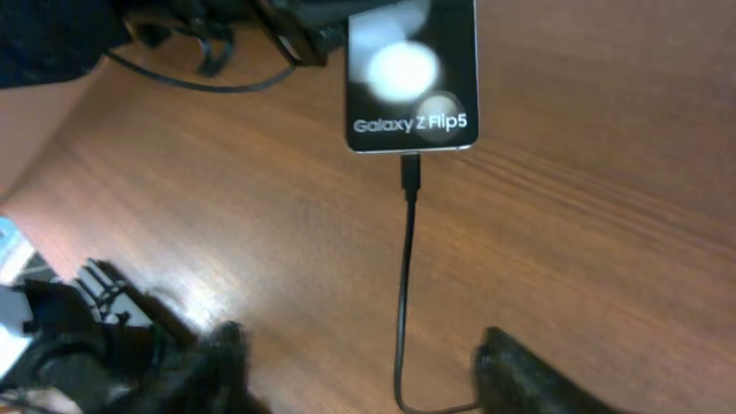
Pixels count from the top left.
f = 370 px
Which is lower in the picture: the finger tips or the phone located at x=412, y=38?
the finger tips
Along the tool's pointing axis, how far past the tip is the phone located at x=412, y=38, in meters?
0.152 meters
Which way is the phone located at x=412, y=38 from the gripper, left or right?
right
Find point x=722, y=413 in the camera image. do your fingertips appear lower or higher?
higher
